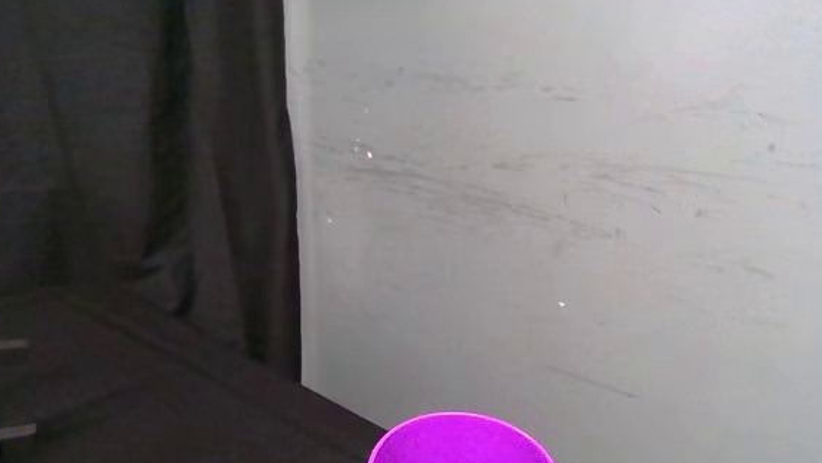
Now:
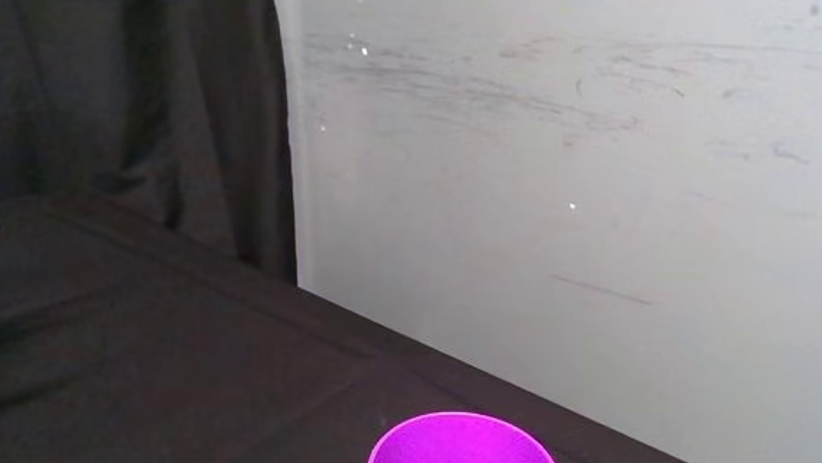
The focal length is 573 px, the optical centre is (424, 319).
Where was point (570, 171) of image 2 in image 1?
[559, 273]
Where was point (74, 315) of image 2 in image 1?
[97, 417]
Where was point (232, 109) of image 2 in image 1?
[246, 203]
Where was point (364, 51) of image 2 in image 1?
[369, 154]
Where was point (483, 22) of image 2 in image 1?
[478, 137]
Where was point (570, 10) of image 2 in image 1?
[557, 132]
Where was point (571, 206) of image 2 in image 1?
[561, 304]
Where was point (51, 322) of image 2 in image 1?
[75, 424]
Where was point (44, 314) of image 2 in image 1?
[69, 415]
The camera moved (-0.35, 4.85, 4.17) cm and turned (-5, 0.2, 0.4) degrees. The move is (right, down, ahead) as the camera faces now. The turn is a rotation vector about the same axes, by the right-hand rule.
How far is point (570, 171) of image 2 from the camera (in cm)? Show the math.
Same point in image 1: (559, 273)
Lens distortion: small
Corrected for the turn = (559, 273) rotated by (5, -0.2, -0.4) degrees = (558, 221)
Shift in y = 221 - 171 = 50 px
Pixels from centre = 221 - 319 = -98 px
Depth = (focal length × move down - pixels from centre × move ahead) / shift = (573 × 4.85 - (-98) × 4.17) / 50 = (2779.05 - (-408.66)) / 50 = 3187.71 / 50 = 63.8 cm
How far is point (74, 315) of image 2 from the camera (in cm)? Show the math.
Same point in image 1: (97, 417)
Lens distortion: small
Corrected for the turn = (97, 417) rotated by (5, -0.2, -0.4) degrees = (99, 369)
Shift in y = 369 - 315 = 54 px
Pixels from centre = 369 - 319 = 50 px
Depth = (focal length × move down - pixels from centre × move ahead) / shift = (573 × 4.85 - 50 × 4.17) / 54 = (2779.05 - 208.5) / 54 = 2570.55 / 54 = 47.6 cm
